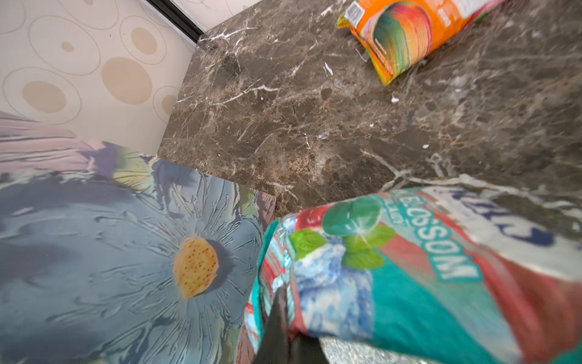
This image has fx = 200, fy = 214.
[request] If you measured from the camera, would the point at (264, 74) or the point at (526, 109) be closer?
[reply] The point at (526, 109), I think.
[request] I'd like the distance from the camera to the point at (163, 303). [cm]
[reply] Approximately 12.1 cm.
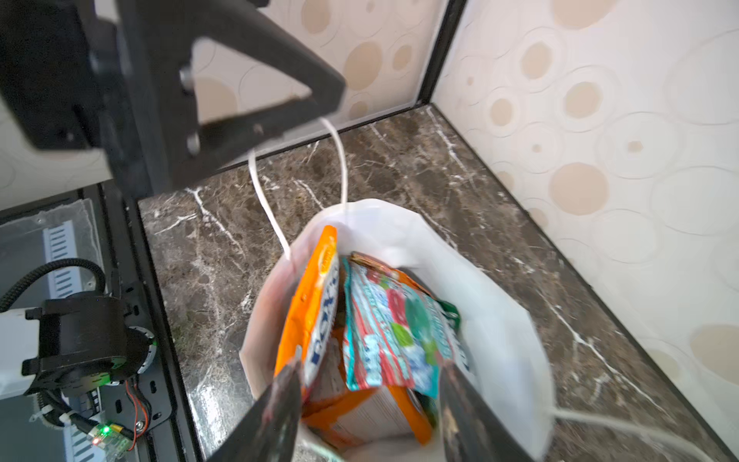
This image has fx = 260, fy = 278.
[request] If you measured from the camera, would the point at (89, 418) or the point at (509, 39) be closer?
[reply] The point at (89, 418), I think.
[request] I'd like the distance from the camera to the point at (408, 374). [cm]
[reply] Approximately 20.8 cm.
